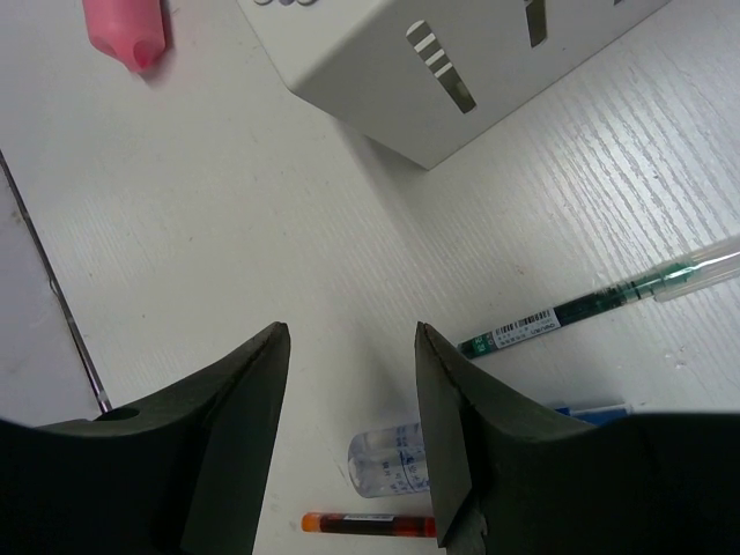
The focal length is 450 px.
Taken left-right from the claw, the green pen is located 14.5 centimetres to the right.
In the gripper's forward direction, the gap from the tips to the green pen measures 4.0 centimetres.
